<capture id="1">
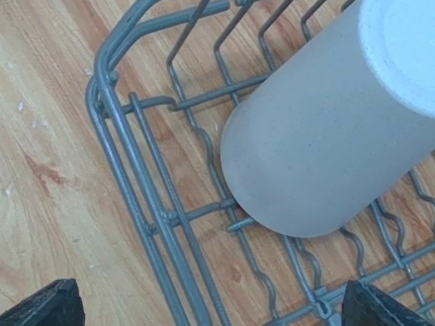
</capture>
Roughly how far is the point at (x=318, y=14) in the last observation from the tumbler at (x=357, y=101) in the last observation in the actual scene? 16.9 cm.
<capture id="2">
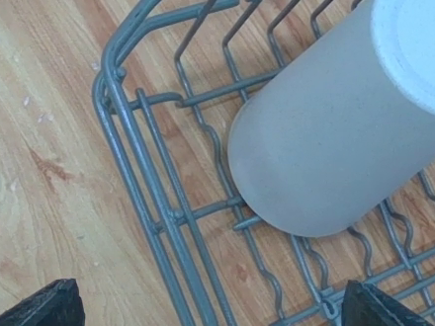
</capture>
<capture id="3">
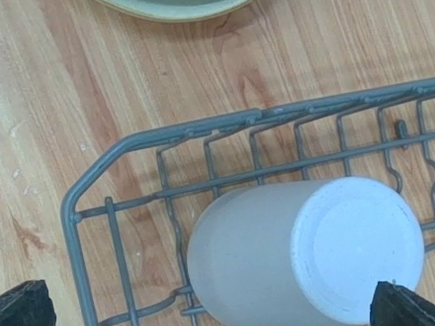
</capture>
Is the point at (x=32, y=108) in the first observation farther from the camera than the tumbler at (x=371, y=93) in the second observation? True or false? True.
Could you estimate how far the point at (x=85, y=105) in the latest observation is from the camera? 37.1 cm.
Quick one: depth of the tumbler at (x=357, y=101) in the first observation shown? 23.9 cm.
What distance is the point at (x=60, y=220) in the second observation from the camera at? 31.5 cm.
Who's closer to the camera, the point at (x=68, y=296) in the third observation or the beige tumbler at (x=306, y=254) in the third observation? The beige tumbler at (x=306, y=254) in the third observation.
